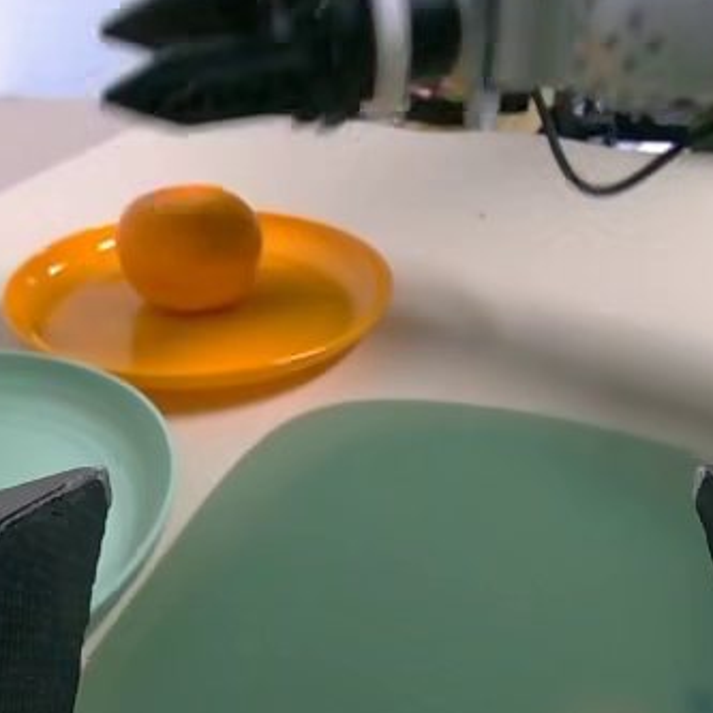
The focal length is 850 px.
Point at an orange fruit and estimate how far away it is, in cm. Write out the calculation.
Pixel: (191, 243)
Edge pixels: (116, 249), (262, 249)
Span in the image = 262 - 116 = 146 px
Physical span ≈ 7.2 cm
Distance = focal length × physical span / span in the image = 850 × 7.2 / 146 = 41.9 cm
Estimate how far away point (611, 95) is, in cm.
31.8
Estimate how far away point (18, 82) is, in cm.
88.2
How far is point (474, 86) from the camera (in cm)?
33.9
